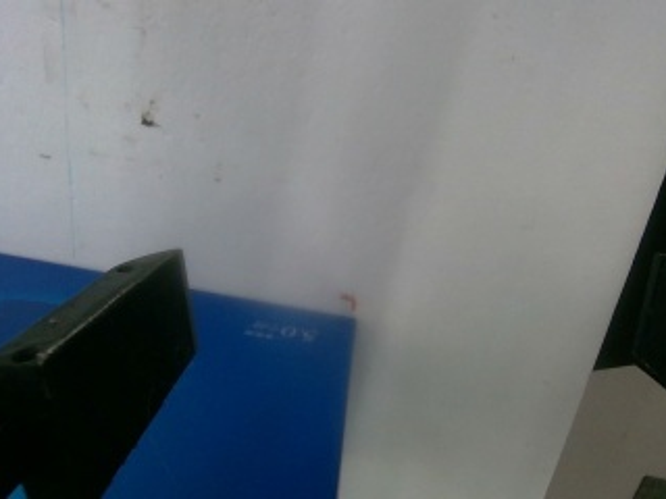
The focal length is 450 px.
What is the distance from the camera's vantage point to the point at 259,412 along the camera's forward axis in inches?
6.77

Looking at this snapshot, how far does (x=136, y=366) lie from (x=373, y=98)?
17.2cm

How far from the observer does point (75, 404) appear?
2.53 inches

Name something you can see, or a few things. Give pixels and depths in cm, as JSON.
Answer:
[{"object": "blue box", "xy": [261, 416], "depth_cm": 17.1}]

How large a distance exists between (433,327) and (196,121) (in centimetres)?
16.3

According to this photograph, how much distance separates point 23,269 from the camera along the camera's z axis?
0.793 feet

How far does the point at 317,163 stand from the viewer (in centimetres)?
22.6

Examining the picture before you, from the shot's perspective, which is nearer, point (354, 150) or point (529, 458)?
point (354, 150)

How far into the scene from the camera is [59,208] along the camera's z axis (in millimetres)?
247

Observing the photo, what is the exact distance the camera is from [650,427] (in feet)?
1.359

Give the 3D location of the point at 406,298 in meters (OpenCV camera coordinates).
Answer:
(0.041, 0.027, 0.244)

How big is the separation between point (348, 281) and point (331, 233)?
28 mm

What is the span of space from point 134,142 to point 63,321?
18.5cm

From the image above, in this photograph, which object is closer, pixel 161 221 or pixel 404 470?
pixel 161 221

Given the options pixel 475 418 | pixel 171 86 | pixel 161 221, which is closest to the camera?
pixel 171 86

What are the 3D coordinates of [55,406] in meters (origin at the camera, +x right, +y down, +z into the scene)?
(-0.036, 0.020, 0.061)

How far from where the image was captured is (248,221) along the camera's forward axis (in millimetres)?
239

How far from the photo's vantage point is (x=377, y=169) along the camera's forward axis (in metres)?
0.224
